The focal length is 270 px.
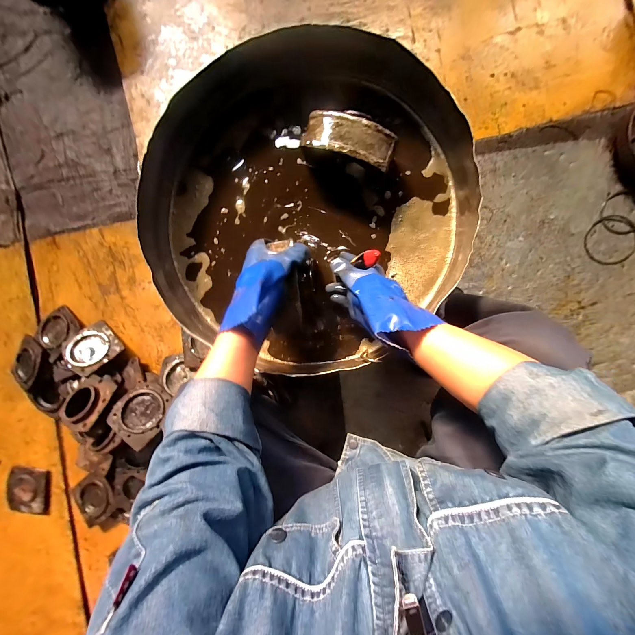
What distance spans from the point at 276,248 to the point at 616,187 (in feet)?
3.182

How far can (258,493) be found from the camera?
30.0cm

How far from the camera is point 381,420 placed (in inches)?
32.36

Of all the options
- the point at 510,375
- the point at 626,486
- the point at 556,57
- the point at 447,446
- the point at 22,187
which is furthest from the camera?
the point at 22,187

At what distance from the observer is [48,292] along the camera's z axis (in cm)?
96.8

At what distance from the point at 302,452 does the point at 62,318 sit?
104.5cm

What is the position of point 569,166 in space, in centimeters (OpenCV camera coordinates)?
(70.8, -42.4, 75.1)

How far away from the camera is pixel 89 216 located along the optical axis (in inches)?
37.57

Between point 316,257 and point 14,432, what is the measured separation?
1417mm

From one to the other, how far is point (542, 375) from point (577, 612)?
168 millimetres

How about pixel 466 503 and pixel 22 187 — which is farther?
pixel 22 187

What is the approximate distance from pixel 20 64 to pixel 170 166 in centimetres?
111.5

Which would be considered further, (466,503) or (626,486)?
(466,503)

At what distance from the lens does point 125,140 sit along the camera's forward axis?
920 mm

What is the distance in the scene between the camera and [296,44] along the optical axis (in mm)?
463

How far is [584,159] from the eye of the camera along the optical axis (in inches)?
29.33

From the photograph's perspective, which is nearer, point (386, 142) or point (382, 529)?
point (382, 529)

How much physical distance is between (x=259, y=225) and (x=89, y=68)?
1043mm

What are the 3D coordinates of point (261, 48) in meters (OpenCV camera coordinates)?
(-0.097, -0.461, 0.459)

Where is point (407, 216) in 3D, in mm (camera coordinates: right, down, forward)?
(174, -197, 520)

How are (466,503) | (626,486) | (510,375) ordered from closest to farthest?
(626,486) → (466,503) → (510,375)

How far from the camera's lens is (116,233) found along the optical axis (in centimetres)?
92.6

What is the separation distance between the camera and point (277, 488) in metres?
0.393
